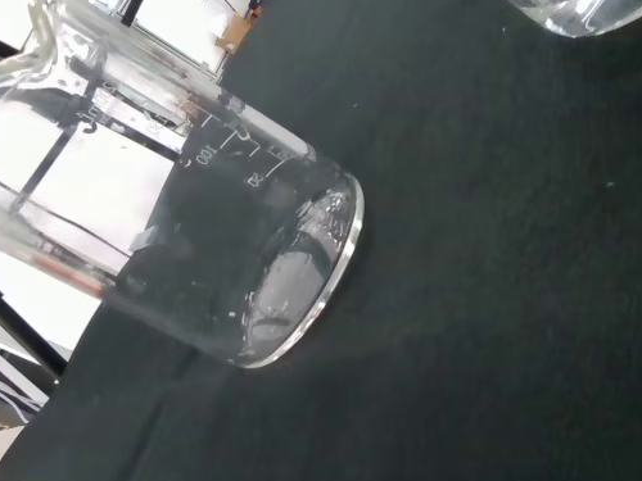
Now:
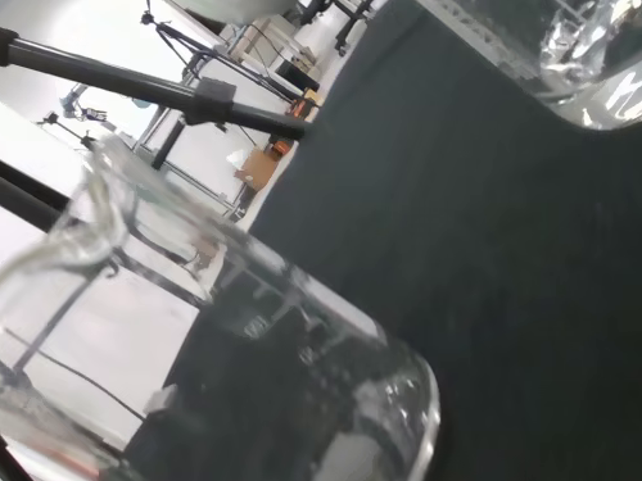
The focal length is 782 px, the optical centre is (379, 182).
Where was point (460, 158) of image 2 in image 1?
[400, 1]
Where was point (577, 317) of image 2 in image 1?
[475, 129]
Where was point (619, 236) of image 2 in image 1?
[515, 58]
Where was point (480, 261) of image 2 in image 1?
[408, 92]
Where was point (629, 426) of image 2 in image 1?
[500, 208]
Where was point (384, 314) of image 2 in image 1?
[328, 147]
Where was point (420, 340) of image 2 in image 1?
[355, 165]
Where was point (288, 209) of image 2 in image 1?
[253, 64]
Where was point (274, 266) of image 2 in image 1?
[212, 95]
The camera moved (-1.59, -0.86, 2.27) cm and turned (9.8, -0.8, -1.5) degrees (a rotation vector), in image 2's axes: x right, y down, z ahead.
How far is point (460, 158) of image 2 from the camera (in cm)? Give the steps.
Match in image 1: (400, 1)
Lens distortion: small
Without the rotation = (400, 1) rotated by (-9.8, 0.8, 1.5) degrees = (413, 139)
Shift in x = 413 - 460 = -47 px
Pixels from centre = 413 - 379 = 34 px
Depth = (focal length * move right - pixels from centre * move ahead) / shift = (782 * (-1.59) - 34 * 2.27) / (-47) = (-1243.38 - 77.18) / (-47) = -1320.56 / (-47) = 28.1 cm
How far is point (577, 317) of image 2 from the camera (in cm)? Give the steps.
Match in image 1: (475, 129)
Lens distortion: small
Without the rotation = (475, 129) rotated by (-9.8, 0.8, 1.5) degrees = (486, 266)
Shift in x = 486 - 577 = -91 px
Pixels from centre = 486 - 379 = 107 px
Depth = (focal length * move right - pixels from centre * move ahead) / shift = (782 * (-1.59) - 107 * 2.27) / (-91) = (-1243.38 - 242.89) / (-91) = -1486.27 / (-91) = 16.3 cm
